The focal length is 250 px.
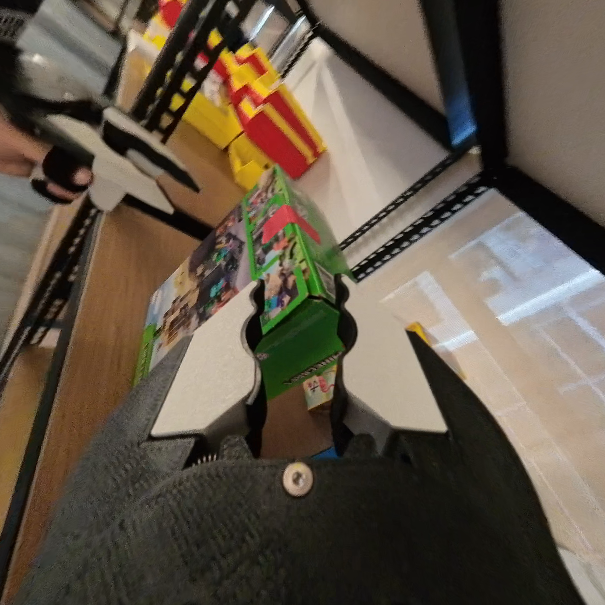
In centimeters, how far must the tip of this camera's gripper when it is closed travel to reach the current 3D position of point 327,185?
96.3

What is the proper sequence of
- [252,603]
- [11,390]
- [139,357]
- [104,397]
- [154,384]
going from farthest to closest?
1. [11,390]
2. [139,357]
3. [104,397]
4. [154,384]
5. [252,603]

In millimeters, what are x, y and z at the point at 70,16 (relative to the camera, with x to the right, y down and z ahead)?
(-2891, -3571, 3166)

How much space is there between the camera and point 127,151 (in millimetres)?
259

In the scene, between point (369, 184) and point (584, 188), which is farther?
point (369, 184)

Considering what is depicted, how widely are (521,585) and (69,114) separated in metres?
0.356

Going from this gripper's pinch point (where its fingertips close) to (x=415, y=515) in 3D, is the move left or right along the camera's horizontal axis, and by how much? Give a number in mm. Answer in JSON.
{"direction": "right", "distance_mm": 22}

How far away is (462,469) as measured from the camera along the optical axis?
0.055m

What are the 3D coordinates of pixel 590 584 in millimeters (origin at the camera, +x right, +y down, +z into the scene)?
(365, 356, 321)

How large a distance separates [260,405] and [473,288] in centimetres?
64.8

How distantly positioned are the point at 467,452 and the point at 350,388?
0.030 m

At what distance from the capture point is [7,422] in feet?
1.799

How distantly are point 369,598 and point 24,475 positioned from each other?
32.2 centimetres

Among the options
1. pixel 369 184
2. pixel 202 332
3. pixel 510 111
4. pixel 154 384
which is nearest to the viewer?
pixel 154 384

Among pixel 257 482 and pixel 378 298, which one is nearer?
pixel 257 482

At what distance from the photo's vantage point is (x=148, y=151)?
25.8 cm

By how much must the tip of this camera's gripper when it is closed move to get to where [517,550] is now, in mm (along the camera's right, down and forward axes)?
(39, 56, -109)

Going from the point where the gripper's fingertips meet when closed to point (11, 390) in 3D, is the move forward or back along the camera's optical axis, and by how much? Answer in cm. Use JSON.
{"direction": "forward", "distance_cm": 42.4}

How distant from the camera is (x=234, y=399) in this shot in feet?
0.229

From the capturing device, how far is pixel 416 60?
2.130 feet

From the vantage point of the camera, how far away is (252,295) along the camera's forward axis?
11.8cm

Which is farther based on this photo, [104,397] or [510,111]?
[510,111]

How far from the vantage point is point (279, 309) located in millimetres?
169

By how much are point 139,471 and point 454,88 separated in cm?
75.2

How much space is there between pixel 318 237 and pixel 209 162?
770 millimetres

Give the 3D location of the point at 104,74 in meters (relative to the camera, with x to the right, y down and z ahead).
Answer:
(-2.342, -2.701, 3.007)

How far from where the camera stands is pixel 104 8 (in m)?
3.784
